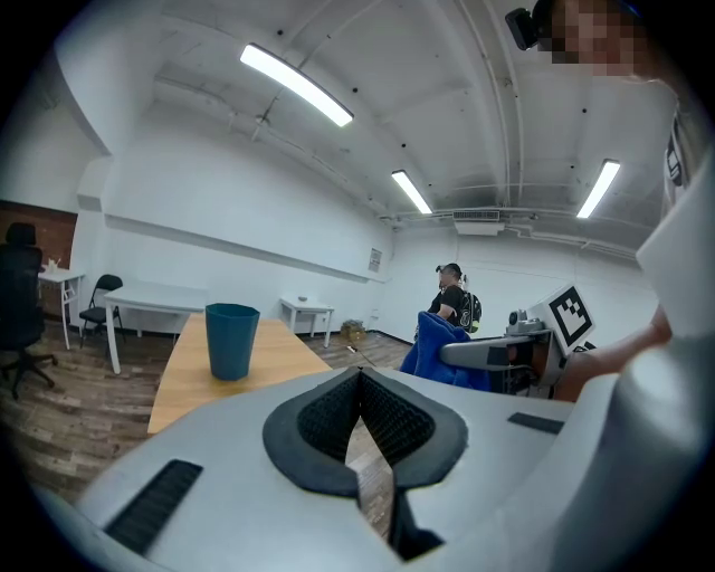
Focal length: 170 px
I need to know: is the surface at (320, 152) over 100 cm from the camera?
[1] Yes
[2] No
[1] Yes

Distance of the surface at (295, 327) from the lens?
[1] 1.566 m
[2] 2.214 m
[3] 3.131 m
[3] 3.131 m

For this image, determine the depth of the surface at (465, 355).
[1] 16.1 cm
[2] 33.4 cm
[1] 16.1 cm

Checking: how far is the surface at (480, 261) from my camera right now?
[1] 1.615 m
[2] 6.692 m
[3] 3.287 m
[3] 3.287 m

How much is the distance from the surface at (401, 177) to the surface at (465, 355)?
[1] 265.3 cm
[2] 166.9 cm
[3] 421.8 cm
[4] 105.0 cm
[1] 265.3 cm

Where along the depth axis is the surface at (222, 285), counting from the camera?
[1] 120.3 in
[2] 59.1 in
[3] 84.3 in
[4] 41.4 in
[3] 84.3 in

